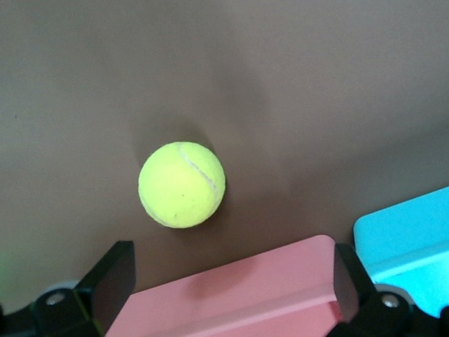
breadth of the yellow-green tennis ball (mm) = 65
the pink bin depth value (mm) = 213
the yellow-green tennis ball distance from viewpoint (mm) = 247
